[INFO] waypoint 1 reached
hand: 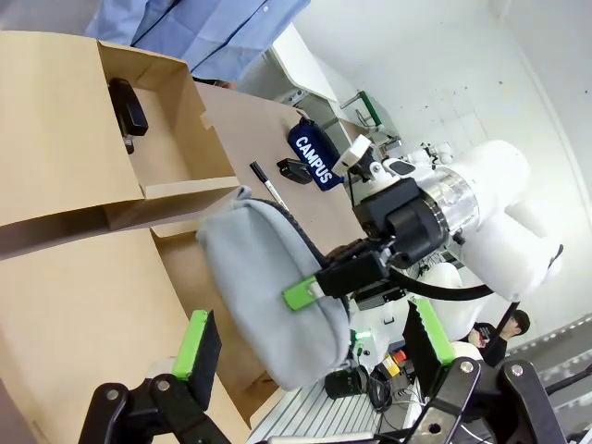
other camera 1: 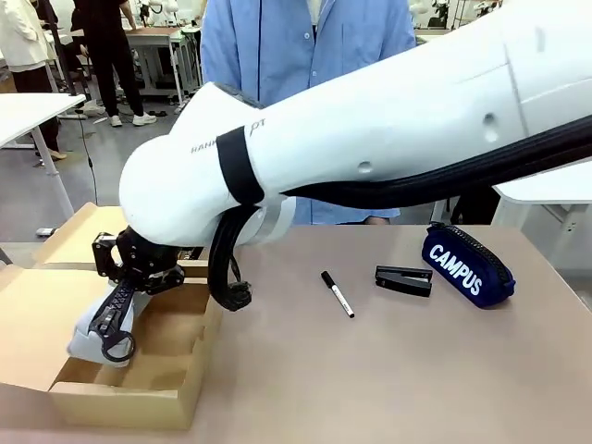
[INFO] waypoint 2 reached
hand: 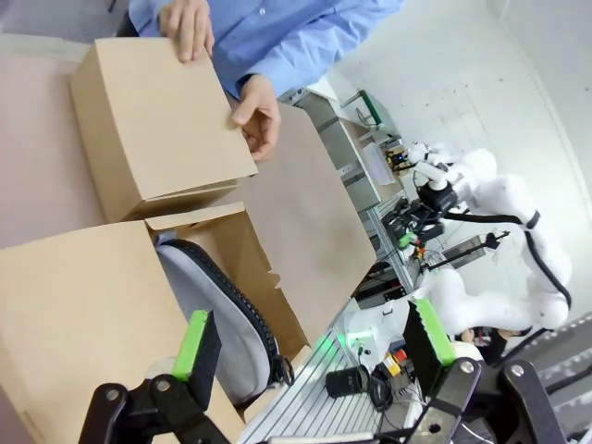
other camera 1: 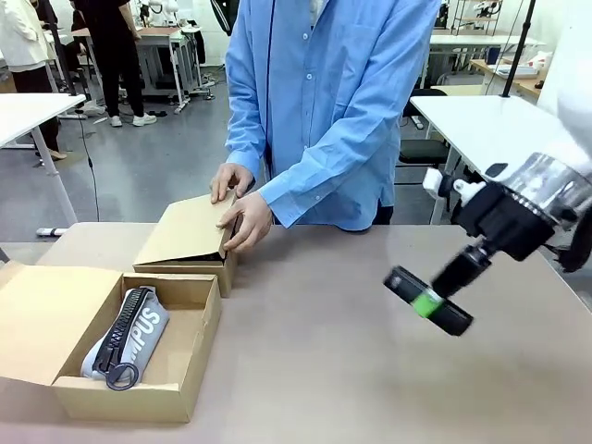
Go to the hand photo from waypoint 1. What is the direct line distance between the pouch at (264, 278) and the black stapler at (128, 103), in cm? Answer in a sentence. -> The 3D distance between the pouch at (264, 278) and the black stapler at (128, 103) comes to 32.7 centimetres.
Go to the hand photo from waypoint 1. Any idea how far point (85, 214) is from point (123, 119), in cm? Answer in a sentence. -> Point (123, 119) lies at a distance from point (85, 214) of about 16.0 centimetres.
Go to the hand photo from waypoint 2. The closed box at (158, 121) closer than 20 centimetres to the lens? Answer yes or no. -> no
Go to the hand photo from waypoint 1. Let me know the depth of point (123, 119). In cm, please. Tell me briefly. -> Point (123, 119) is at a depth of 42.4 centimetres.
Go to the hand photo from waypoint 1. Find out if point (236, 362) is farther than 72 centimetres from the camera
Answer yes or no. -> no
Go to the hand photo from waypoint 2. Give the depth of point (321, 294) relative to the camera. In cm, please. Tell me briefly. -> Looking through the camera, point (321, 294) is about 73.6 centimetres away.
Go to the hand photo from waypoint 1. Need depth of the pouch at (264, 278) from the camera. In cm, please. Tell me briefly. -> The depth at the pouch at (264, 278) is 32.8 centimetres.
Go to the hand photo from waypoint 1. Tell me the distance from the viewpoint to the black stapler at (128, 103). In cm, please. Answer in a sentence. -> The distance from the camera to the black stapler at (128, 103) is 42.4 centimetres.
